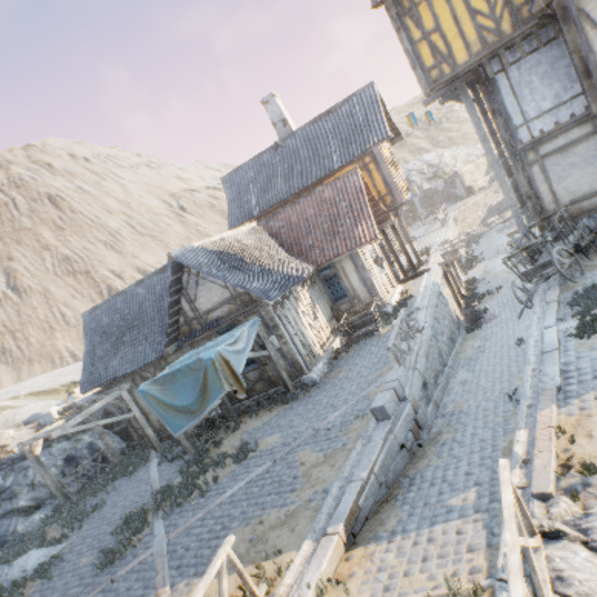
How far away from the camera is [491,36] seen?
1504cm

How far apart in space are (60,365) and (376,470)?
213ft

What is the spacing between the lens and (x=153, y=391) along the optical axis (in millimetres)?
15480

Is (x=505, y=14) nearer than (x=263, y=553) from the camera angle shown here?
No

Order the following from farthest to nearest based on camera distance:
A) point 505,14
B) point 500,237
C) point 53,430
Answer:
1. point 500,237
2. point 53,430
3. point 505,14

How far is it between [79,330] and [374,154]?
57.9 meters

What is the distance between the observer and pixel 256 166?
95.1ft

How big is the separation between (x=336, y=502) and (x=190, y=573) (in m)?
3.37

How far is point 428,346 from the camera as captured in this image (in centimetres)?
1608

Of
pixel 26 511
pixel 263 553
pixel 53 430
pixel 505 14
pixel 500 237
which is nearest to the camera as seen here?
pixel 263 553

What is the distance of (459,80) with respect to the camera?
16515mm

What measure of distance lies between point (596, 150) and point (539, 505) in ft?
43.0

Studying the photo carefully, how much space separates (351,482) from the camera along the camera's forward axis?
949 centimetres

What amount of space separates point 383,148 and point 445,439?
1887cm

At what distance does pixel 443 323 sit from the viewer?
20930 millimetres

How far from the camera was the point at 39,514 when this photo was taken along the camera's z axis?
19.1 metres

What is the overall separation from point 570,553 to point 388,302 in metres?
17.0

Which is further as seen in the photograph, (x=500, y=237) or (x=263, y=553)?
(x=500, y=237)

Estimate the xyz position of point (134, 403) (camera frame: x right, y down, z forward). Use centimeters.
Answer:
(-649, 430, 2005)

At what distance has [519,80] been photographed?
1557 centimetres

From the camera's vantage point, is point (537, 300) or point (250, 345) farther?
point (250, 345)

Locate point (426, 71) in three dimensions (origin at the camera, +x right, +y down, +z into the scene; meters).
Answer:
(4.20, -7.24, 16.16)

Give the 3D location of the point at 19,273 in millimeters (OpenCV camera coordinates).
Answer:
(-42532, -3530, 79843)
